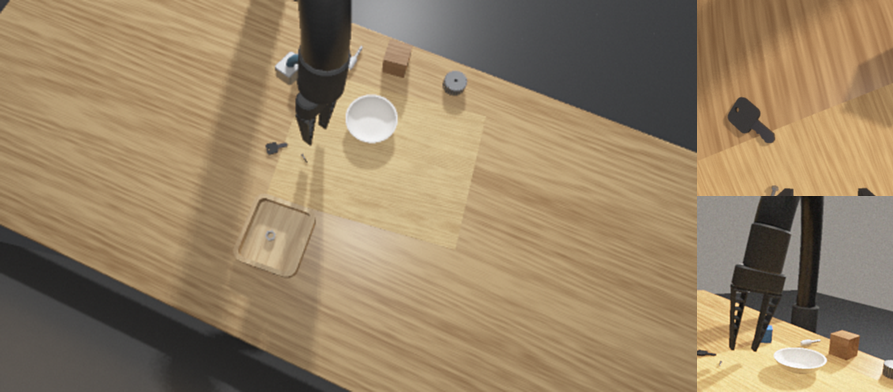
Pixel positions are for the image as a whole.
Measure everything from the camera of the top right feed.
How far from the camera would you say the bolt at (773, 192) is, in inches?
Depth: 5.8 inches.
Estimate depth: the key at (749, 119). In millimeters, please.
156 millimeters, roughly.
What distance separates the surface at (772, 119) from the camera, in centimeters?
Looks like 15.5 centimeters.
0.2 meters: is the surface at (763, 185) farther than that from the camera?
no
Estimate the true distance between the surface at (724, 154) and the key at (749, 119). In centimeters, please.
Close to 3.8 centimeters.
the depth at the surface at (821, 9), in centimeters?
I'd say 15.0 centimeters.
